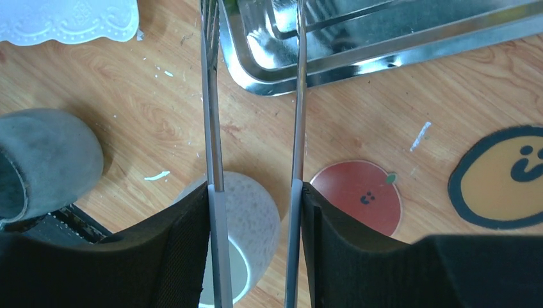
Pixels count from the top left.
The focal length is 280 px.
For someone looking through this camera's viewfinder, is the rectangular stepped steel tray at (x=370, y=35) on their right or left? Right
Suppose a robot must pull the rectangular stepped steel tray at (x=370, y=35), not push it, so it ends up further off-centre in the image. Which side of the rectangular stepped steel tray at (x=370, y=35) should the gripper hold, left or right? Right
Which direction, right or left, do you sweep the red disc to get it farther from the gripper, as the camera sees it? Right
